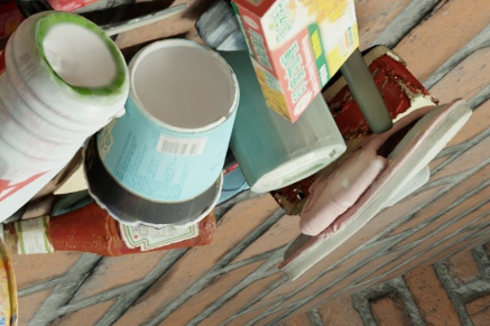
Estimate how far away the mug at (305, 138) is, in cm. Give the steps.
Endpoints: (227, 62), (401, 62)
Physical span ≈ 13.2 cm
Span in the image = 401 - 227 = 174 px
Focal length ≈ 1030 px
Distance = focal length · physical span / span in the image = 1030 · 13.2 / 174 = 78.1 cm
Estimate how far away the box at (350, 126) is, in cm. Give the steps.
Endpoints: (271, 195), (417, 79)
Physical span ≈ 17.4 cm
Span in the image = √((417 - 271)² + (195 - 79)²) = 186 px
Distance = focal length · physical span / span in the image = 1030 · 17.4 / 186 = 96.4 cm
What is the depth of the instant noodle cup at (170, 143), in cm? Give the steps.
Endpoints: (164, 39), (163, 225)
Physical span ≈ 13.4 cm
Span in the image = √((164 - 163)² + (225 - 39)²) = 186 px
Distance = focal length · physical span / span in the image = 1030 · 13.4 / 186 = 74.2 cm
